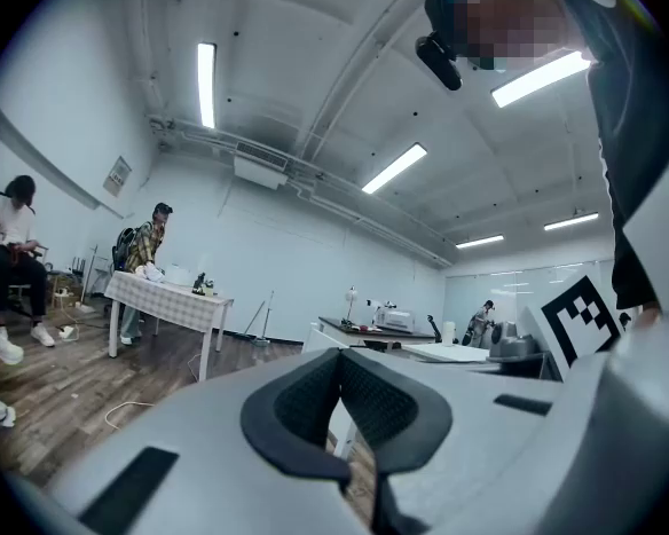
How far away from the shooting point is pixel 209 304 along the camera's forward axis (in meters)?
1.220

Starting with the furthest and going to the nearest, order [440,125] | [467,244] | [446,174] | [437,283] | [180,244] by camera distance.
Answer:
[437,283], [467,244], [446,174], [180,244], [440,125]

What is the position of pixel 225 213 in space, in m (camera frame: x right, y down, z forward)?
(-2.060, -1.011, 2.874)

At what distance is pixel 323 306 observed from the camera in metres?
3.573

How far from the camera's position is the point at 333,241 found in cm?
386.7

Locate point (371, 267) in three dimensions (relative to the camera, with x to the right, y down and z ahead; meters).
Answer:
(0.931, 0.000, 4.246)

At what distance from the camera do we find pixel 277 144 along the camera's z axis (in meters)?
2.780

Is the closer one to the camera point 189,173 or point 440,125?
point 440,125

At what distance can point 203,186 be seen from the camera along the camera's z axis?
8.815ft

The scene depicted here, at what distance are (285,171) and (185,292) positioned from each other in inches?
106.13

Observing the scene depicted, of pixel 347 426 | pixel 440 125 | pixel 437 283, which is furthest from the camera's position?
pixel 437 283

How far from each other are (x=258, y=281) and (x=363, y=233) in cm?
271.8

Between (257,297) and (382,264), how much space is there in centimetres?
308.6

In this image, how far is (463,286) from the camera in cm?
471.8

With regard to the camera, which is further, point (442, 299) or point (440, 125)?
point (442, 299)

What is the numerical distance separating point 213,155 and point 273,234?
6.845ft

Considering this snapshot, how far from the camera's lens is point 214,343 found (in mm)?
2163

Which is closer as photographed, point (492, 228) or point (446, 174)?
point (446, 174)

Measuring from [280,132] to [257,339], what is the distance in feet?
11.898

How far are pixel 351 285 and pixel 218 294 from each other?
2726mm

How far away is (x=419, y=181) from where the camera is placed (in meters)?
3.341

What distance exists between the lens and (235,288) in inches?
112.71

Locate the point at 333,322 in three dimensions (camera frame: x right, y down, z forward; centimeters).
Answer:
(-0.8, 57.0, 173.6)
